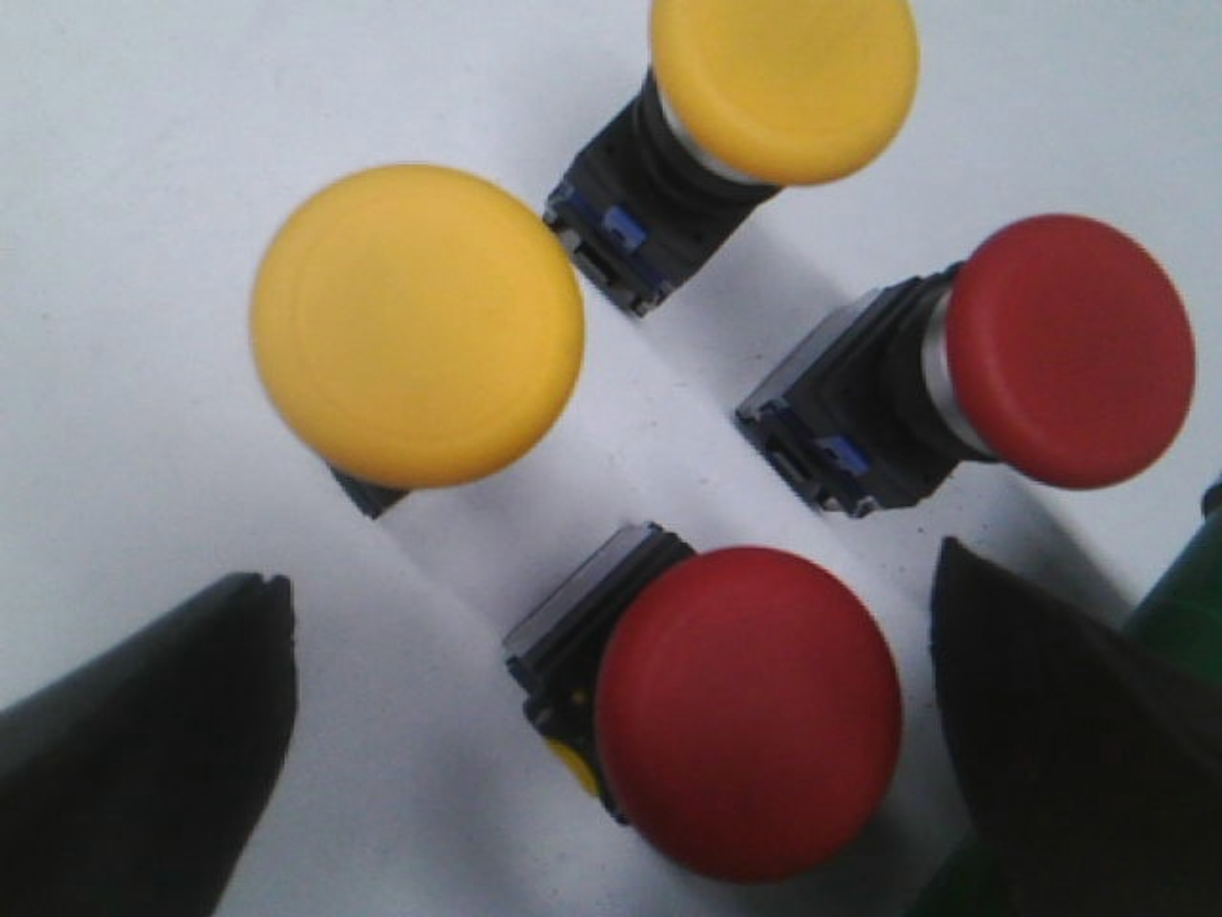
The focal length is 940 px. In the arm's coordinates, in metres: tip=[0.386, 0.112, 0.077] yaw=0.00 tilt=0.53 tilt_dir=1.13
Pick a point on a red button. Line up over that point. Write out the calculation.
Red button: pixel (749, 696)
Where the gripper would land: (609, 688)
Error right in the image ~ 0.014 m
Error up in the image ~ 0.001 m
Image right, in the arm's axes = (cos(yaw), sin(yaw)) = (cos(0.00), sin(0.00)) = (1.000, 0.000)
Image up, in the arm's axes = (-sin(yaw), cos(yaw)) = (0.000, 1.000)
Move = error right * image right + error up * image up = 0.014 * (1.000, 0.000) + 0.001 * (0.000, 1.000) = (0.014, 0.001) m
Target = tip + move = (0.386, 0.112) + (0.014, 0.001) = (0.400, 0.113) m
Length of the move = sqrt(0.014**2 + 0.001**2) = 0.014 m
Lined up before moving (within 0.02 m)? 0.014 < 0.02, so yes
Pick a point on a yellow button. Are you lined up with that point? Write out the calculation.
Yellow button: pixel (417, 325)
Where the gripper would land: (609, 688)
Error right in the image ~ -0.027 m
Error up in the image ~ 0.042 m
Image right, in the arm's axes = (cos(yaw), sin(yaw)) = (cos(0.00), sin(0.00)) = (1.000, 0.000)
Image up, in the arm's axes = (-sin(yaw), cos(yaw)) = (0.000, 1.000)
Move = error right * image right + error up * image up = -0.027 * (1.000, 0.000) + 0.042 * (0.000, 1.000) = (-0.027, 0.042) m
Target = tip + move = (0.386, 0.112) + (-0.027, 0.042) = (0.359, 0.154) m
Length of the move = sqrt((-0.027)**2 + 0.042**2) = 0.050 m
Lined up (within 0.02 m)? 0.050 >= 0.02, so no
